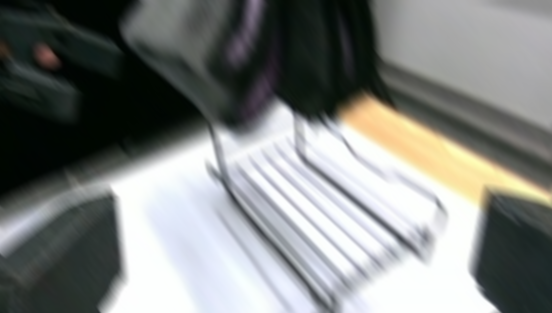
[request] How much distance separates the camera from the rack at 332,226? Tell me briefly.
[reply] About 16.4 inches.
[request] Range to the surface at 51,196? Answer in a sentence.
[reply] It's about 56.3 inches away.
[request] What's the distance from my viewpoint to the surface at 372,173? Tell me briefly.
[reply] Roughly 18.7 inches.
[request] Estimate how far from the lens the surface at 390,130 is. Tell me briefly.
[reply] 22.0 inches.
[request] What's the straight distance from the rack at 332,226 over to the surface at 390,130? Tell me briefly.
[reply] Straight line: 8.1 inches.
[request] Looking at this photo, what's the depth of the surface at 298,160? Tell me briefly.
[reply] Close to 19.9 inches.
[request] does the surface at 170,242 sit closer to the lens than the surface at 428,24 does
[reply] Yes.
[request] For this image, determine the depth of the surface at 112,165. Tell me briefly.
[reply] Looks like 60.4 inches.
